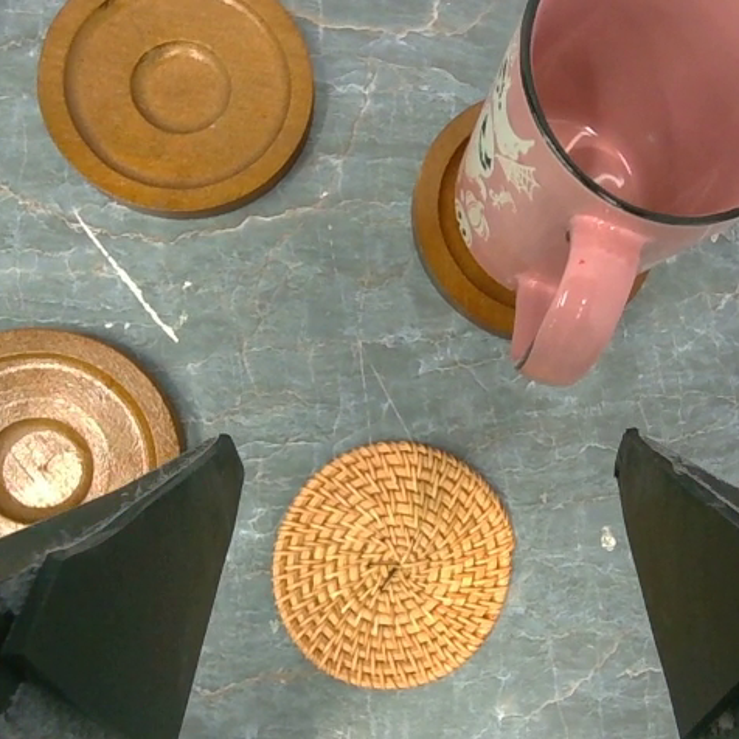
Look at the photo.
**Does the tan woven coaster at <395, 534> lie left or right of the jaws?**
left

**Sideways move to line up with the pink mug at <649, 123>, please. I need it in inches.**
right by 3.4 inches

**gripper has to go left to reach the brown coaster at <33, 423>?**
yes

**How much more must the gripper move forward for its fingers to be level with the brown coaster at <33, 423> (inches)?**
2.6 inches

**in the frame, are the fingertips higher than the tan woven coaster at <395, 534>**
yes

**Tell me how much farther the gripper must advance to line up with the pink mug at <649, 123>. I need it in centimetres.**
16.0 centimetres

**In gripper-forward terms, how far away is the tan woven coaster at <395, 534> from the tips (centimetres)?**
4.1 centimetres

